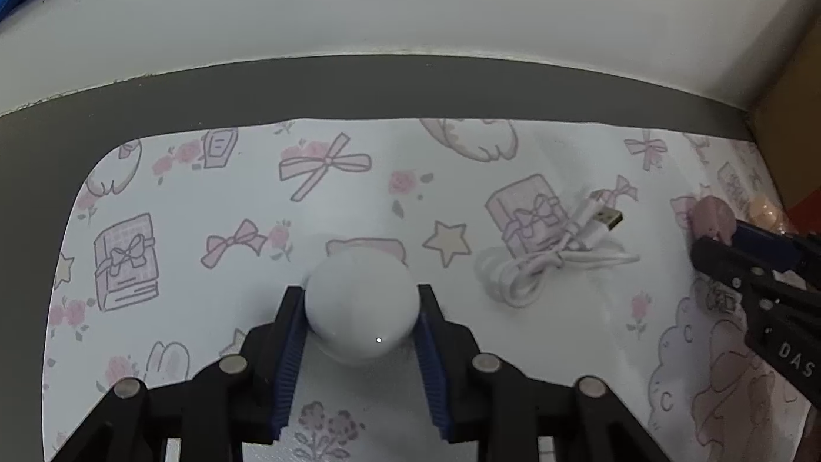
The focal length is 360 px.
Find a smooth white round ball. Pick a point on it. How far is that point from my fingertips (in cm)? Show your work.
Where the fingertips would meet: pixel (360, 297), depth ≈ 13.1 cm
Smooth white round ball: pixel (358, 323), depth ≈ 10.5 cm
Ahead = object depth − fingertip depth = 10.5 − 13.1 = -2.6 cm
Right of the fingertips ≈ -0.1 cm
Down from the fingertips ≈ 0.2 cm
Straight-line distance = √(ahead² + right² + down²) = √((-2.6)² + (-0.1)² + 0.2²) = 2.6 cm
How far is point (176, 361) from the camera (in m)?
0.115
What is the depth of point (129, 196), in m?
0.148
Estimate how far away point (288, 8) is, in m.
0.161
